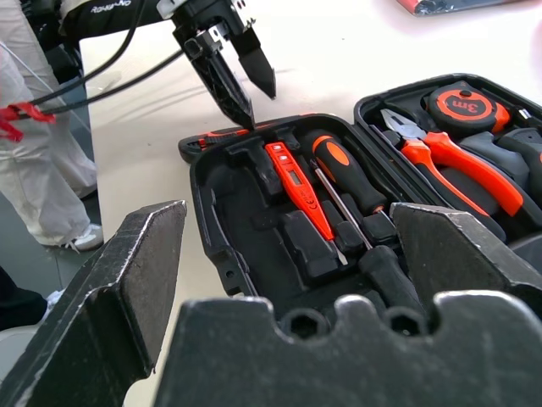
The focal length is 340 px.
Which way would a fan aimed from the tape measure at the orange-and-black handle push the air, right or left as seen by the camera? Format: JSON
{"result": "left"}
Looking from the camera, on which side of the orange-and-black handle would you find the tape measure, right or left? Format: JSON
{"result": "right"}
